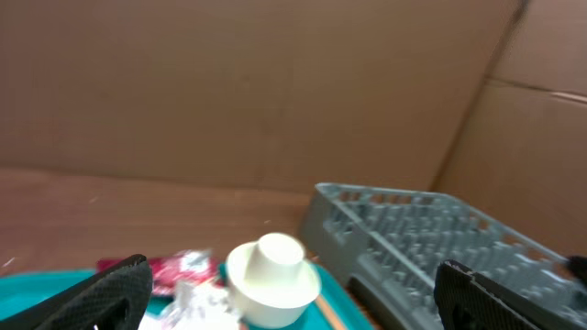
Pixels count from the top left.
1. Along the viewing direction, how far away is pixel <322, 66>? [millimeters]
Around 664 millimeters
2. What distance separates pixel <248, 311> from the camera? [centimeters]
Around 32.4 centimeters
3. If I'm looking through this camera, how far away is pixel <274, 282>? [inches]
Around 13.0 inches
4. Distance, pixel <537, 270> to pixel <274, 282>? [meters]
Around 0.641 meters
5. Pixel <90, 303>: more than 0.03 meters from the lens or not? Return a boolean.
True
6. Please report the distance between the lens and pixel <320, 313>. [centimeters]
Around 39.5 centimeters
